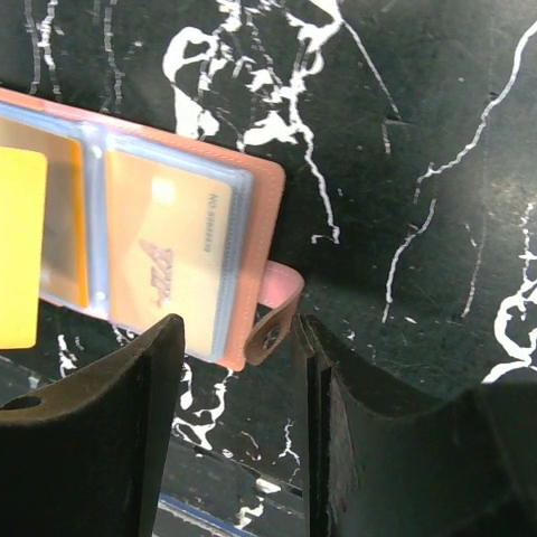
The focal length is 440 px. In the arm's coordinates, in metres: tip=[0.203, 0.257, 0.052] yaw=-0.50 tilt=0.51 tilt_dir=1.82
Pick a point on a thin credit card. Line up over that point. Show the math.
Thin credit card: pixel (168, 213)
Where the gripper would land: (270, 273)
Gap right in the picture ~ -0.041 m
Gap up in the picture ~ 0.023 m
Picture right, in the arm's axes = (cos(yaw), sin(yaw)) = (cos(-0.50), sin(-0.50)) = (0.878, -0.479)
Picture up, in the arm's axes = (-sin(yaw), cos(yaw)) = (0.479, 0.878)
Move = gap right * picture right + gap up * picture up = -0.041 * (0.878, -0.479) + 0.023 * (0.479, 0.878) = (-0.025, 0.040) m
Goal = tip + move = (0.203, 0.257) + (-0.025, 0.040) = (0.178, 0.297) m
Distance to move = sqrt((-0.025)**2 + 0.040**2) = 0.047 m
Already lined up (within 0.02 m)? 0.047 >= 0.02, so no
